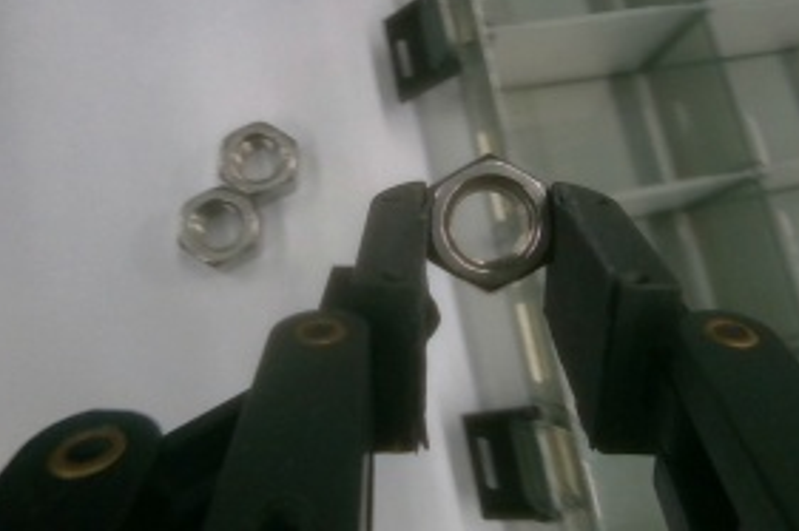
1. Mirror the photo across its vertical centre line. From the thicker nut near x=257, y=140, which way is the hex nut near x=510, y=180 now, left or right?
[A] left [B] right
A
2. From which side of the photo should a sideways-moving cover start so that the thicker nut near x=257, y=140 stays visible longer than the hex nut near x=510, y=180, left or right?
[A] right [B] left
A
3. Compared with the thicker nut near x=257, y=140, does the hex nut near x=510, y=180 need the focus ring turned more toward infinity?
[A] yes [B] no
B
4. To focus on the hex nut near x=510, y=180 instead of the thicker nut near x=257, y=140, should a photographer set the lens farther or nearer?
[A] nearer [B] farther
A
